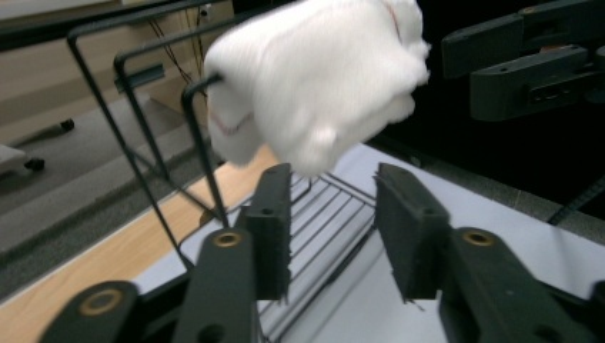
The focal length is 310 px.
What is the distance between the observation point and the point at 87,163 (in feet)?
4.785

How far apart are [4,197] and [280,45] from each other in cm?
171.0

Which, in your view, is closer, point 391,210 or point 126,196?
point 391,210

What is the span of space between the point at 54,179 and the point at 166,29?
83.3 cm

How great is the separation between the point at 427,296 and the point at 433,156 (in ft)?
4.557

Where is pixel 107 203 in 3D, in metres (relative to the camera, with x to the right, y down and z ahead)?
(-0.807, 0.132, 1.272)

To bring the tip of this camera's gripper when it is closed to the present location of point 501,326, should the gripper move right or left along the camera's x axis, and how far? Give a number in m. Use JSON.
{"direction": "right", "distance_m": 0.019}

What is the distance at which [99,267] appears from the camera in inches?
14.57

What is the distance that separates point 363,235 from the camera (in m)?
0.384

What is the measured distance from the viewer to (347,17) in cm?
14.1

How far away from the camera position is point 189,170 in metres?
1.413

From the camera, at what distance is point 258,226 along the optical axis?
73 millimetres

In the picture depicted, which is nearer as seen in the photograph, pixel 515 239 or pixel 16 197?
pixel 515 239

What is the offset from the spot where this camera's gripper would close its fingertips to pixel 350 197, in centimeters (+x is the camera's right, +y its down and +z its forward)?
(5.5, 2.9, 31.3)

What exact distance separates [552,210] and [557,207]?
1.23 inches

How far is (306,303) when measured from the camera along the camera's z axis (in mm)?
319

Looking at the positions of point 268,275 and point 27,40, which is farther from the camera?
point 27,40

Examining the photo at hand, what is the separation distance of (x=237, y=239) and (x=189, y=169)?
4.758ft

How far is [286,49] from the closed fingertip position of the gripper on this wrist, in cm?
5.9

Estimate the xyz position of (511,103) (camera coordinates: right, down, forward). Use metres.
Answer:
(0.097, -0.032, 0.144)

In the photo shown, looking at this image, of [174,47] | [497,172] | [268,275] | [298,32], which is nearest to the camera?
[268,275]

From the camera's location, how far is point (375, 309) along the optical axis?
314 millimetres

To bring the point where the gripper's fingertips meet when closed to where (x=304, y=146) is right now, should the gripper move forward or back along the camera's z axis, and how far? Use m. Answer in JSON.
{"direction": "forward", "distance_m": 0.022}

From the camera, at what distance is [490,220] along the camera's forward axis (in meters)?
0.402

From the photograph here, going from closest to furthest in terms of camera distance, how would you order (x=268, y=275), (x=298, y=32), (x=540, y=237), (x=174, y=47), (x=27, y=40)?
(x=268, y=275)
(x=298, y=32)
(x=540, y=237)
(x=27, y=40)
(x=174, y=47)

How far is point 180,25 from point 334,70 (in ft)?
4.662

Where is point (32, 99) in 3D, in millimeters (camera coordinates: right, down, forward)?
(-922, -246, 1046)
